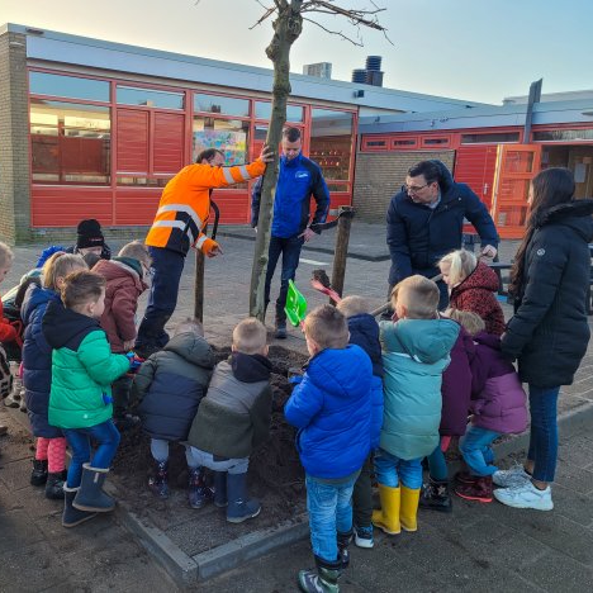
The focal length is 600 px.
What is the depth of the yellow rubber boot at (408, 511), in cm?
321.7
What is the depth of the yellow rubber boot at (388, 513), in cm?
318.0
